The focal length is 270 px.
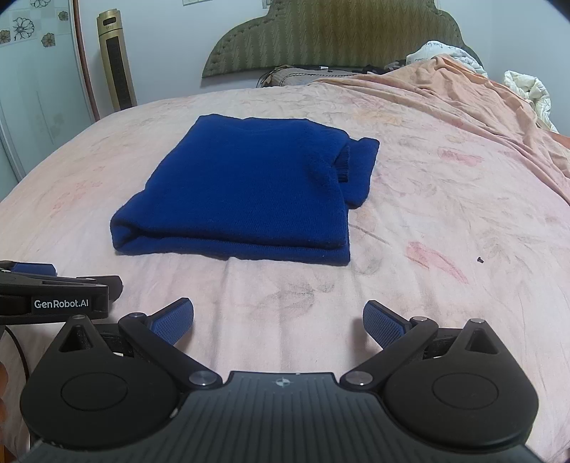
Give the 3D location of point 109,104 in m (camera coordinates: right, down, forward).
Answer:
(-1.069, -0.830, 1.225)

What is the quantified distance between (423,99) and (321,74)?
74.5 centimetres

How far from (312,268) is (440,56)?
0.86 meters

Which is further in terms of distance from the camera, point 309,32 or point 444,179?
point 309,32

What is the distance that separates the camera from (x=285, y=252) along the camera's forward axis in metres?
0.19

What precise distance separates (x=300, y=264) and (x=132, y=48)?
1.65 metres

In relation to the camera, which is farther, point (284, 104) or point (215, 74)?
point (215, 74)

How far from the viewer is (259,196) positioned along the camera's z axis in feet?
0.72

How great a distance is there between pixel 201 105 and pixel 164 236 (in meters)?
0.51

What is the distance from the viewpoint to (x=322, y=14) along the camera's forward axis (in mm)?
1078

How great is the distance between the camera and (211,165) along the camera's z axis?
256 mm

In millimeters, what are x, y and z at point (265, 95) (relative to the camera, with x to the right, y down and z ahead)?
(-46, -364, 606)

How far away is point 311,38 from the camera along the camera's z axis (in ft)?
3.88

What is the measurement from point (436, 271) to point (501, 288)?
64 mm

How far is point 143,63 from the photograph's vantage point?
1.13 metres

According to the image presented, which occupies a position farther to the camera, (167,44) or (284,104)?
(167,44)

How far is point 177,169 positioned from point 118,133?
0.41 metres

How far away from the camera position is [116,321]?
0.16 meters

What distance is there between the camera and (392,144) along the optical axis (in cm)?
34.8

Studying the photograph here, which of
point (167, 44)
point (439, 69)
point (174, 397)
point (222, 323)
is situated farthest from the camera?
point (167, 44)

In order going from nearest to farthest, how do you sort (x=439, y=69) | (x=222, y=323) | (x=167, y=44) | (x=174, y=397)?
(x=174, y=397) → (x=222, y=323) → (x=439, y=69) → (x=167, y=44)

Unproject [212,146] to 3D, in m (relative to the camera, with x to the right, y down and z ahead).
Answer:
(-0.082, -0.106, 0.287)

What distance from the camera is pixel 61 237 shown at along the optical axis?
0.23m
